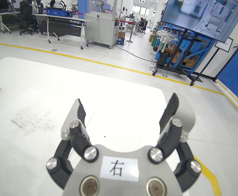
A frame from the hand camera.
<question>What distance separates the point at [71, 60] from the camera?</question>
<answer>2.06 m</answer>
<question>If I'm looking through this camera, how far away is the point at [181, 5]?</question>
<answer>1.33 m</answer>
<question>How far do you reckon the mat at [36, 111] is from the point at [71, 60]?</question>
<answer>2.13 m</answer>
<question>Let me know whether the mat at [36, 111] is farther from the camera than 0.1 m. True or false?</question>
<answer>true</answer>
<question>how far is it the point at [181, 5] to the point at [127, 119]</question>
<answer>2.13 m</answer>
<question>I'd like to know the distance between the point at [196, 47] and the point at [137, 47].</question>
<answer>2.10 m</answer>
<question>Tell me the distance from the camera to the point at [194, 62].</question>
<answer>2.29 m</answer>
<question>In this image, is the point at [137, 47] over 2 m away from the camera? True or false?</question>
<answer>true</answer>
